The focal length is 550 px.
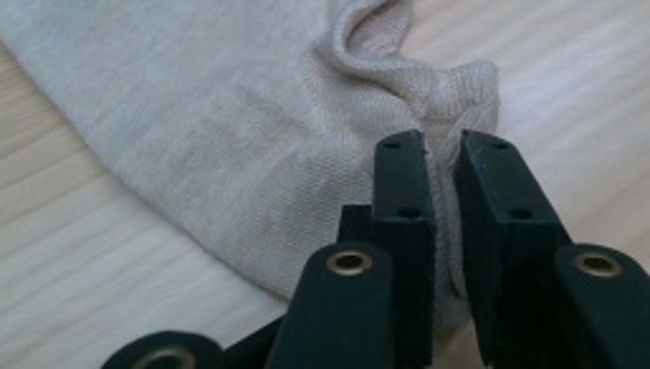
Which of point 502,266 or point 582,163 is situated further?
point 582,163

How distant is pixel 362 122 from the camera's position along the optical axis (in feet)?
0.371

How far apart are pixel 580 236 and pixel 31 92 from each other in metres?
0.132

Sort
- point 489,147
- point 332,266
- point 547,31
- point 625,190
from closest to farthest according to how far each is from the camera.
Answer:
point 332,266, point 489,147, point 625,190, point 547,31

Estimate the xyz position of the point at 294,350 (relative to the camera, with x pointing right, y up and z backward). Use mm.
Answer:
(-3, -17, -57)

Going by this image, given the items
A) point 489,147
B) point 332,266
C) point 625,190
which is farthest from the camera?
point 625,190

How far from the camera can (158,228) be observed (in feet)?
0.381

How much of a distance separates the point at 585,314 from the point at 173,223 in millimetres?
77

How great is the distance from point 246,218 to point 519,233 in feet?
0.170

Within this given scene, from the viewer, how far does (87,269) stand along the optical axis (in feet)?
0.404

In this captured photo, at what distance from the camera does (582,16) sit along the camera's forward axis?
0.137 metres

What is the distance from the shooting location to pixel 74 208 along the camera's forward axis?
5.09 inches

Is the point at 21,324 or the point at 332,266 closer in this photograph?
the point at 332,266

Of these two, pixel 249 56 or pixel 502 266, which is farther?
pixel 249 56

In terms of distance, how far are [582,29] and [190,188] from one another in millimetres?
105

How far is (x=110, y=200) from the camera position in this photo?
129mm

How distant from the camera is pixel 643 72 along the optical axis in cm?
12.7

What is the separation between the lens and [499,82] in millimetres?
131

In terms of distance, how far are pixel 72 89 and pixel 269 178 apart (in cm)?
5.8

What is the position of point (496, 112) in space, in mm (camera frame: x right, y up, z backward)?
(39, 16, -119)

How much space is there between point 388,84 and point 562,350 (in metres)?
0.067

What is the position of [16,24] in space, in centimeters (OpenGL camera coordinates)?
(-7.9, 4.2, -14.8)

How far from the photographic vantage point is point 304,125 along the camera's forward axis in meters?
0.113
